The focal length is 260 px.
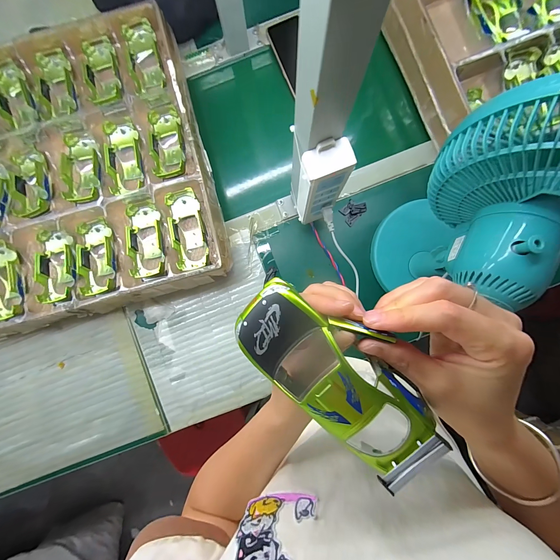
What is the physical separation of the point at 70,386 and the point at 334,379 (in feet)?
1.967

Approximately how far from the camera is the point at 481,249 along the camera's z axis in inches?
11.93

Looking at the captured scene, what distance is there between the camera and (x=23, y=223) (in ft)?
1.413

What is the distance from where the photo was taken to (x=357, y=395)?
13.8 centimetres

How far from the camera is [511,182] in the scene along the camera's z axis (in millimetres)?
295

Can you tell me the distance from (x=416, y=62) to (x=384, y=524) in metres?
0.643

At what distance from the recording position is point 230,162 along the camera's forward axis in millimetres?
793

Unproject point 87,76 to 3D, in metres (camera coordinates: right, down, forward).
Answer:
(-0.323, -0.341, 0.442)

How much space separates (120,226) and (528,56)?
2.423ft

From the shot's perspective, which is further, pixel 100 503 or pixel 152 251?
pixel 100 503

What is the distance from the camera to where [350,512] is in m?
0.187

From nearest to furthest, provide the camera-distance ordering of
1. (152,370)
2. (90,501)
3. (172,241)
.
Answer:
(172,241), (152,370), (90,501)

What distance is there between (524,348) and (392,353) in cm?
6.1

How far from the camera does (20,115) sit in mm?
473

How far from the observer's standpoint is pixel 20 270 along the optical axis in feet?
1.473

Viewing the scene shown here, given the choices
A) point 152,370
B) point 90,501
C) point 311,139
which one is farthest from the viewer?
point 90,501

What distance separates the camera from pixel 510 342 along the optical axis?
130 mm

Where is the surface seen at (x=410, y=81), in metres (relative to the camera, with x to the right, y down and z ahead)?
(0.248, -0.376, 0.499)

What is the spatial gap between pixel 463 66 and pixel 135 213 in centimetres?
59.2

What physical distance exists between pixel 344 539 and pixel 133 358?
47.0cm

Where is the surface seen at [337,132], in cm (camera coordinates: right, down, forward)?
(5.9, -15.1, 27.0)

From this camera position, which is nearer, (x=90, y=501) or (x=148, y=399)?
(x=148, y=399)

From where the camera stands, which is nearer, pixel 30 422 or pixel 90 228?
pixel 90 228
